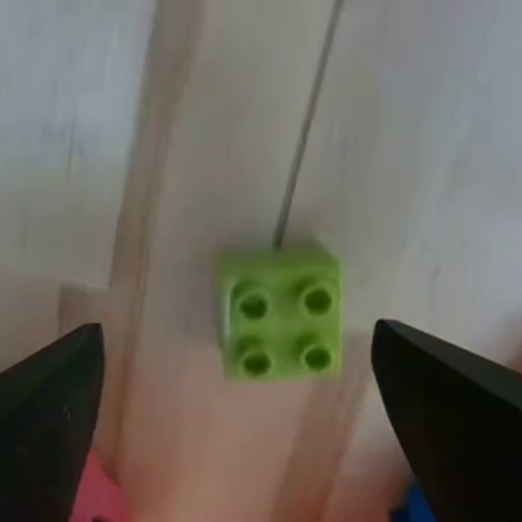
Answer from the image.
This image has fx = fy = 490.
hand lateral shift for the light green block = Right 1.0 cm
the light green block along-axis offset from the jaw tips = 1.9 cm
